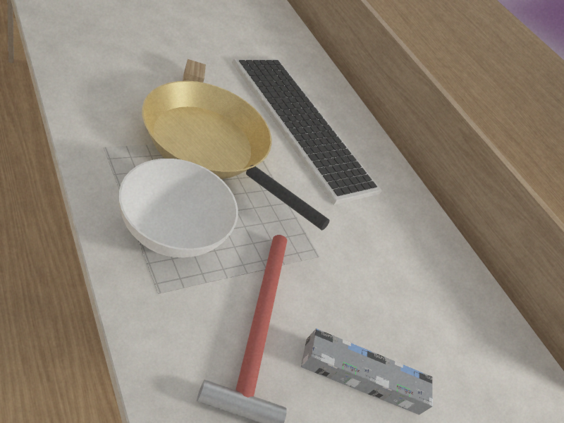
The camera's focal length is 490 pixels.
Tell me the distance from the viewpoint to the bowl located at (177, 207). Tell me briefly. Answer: I'd estimate 79.3 centimeters.
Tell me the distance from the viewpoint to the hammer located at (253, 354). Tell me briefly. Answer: I'd estimate 65.4 centimeters.
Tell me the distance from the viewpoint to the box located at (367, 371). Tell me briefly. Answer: I'd estimate 69.1 centimeters.
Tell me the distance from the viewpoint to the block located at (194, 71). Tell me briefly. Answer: I'd estimate 99.1 centimeters.
